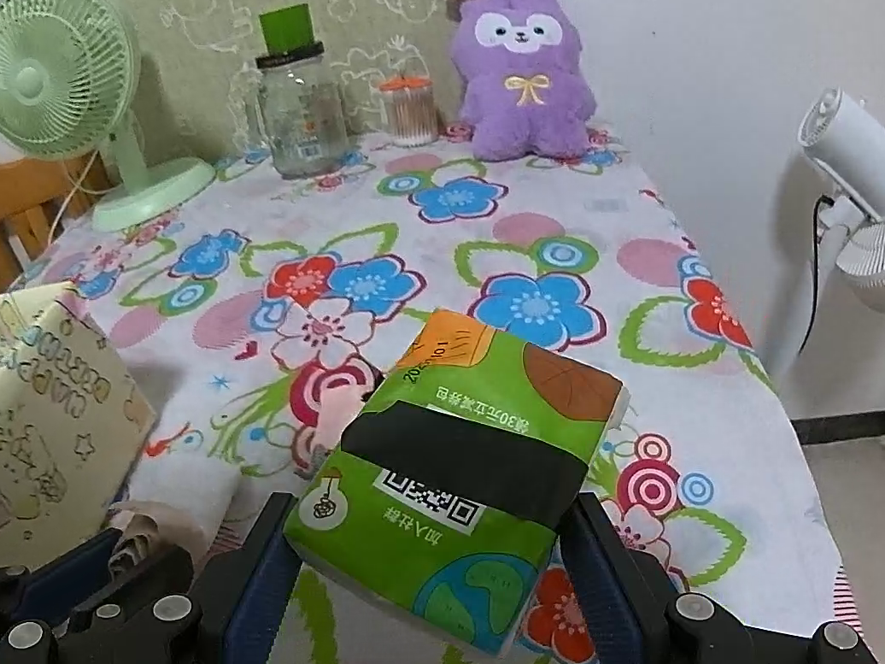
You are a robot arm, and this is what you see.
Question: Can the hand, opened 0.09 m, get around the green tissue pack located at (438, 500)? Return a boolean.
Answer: true

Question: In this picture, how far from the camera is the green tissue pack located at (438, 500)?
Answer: Looks like 0.105 m.

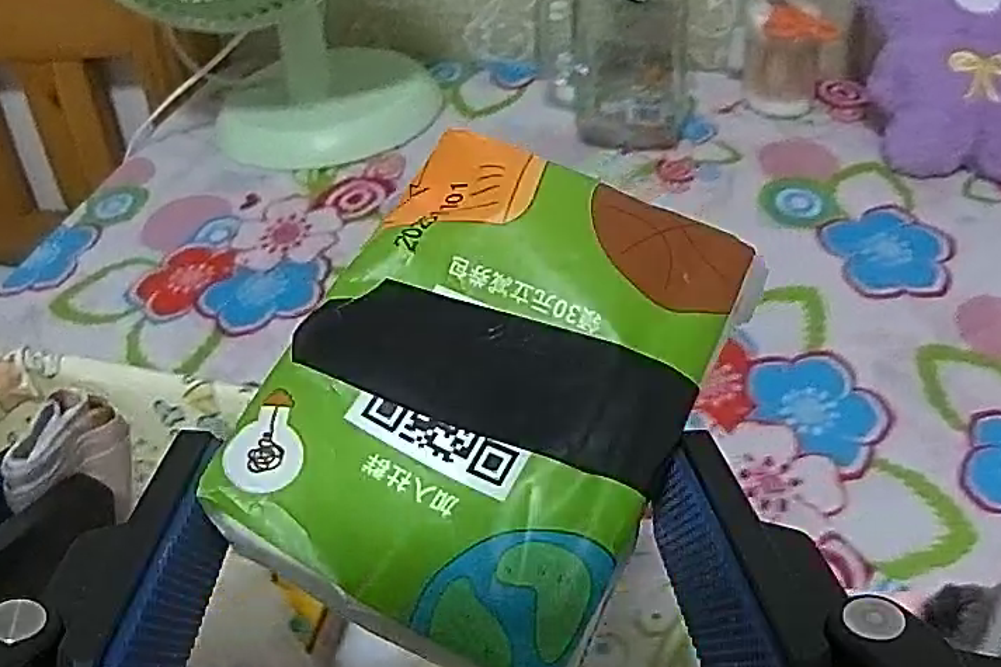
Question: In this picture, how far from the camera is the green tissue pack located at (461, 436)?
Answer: Looks like 0.105 m.

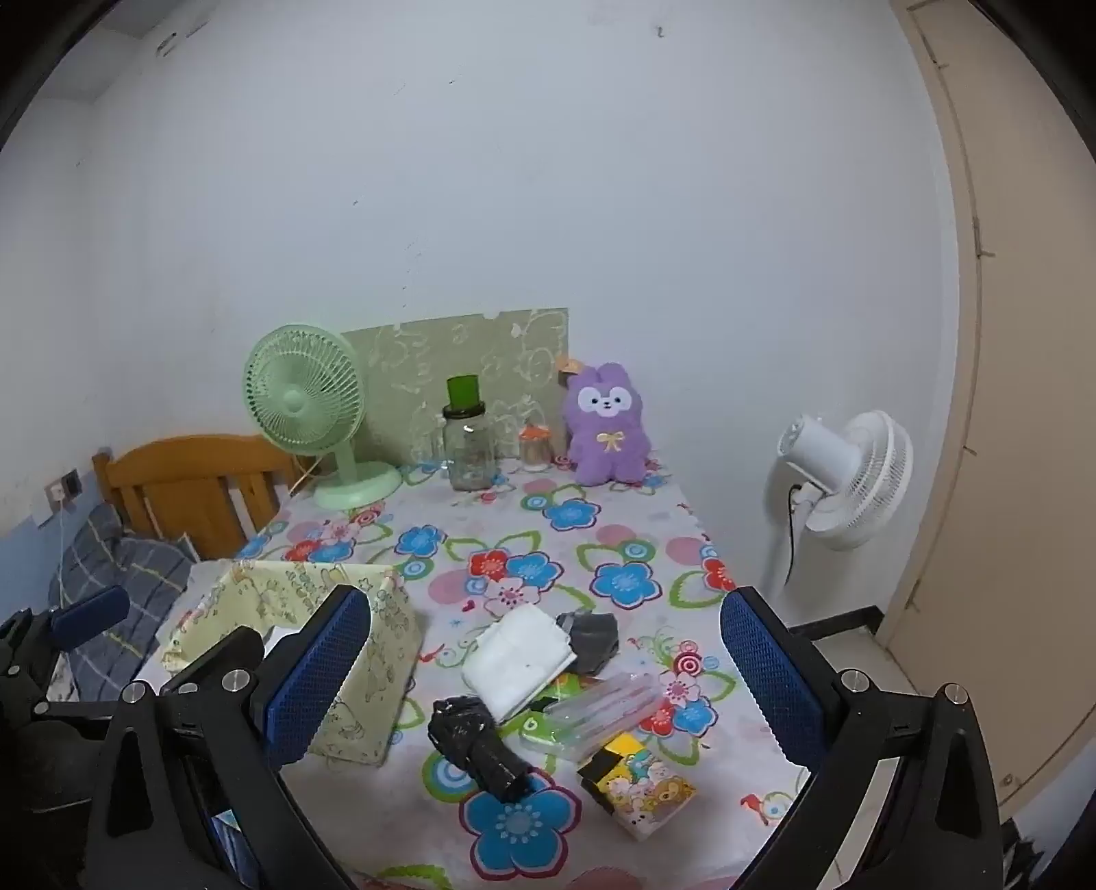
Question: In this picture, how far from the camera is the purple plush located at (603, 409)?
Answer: Looks like 0.689 m.

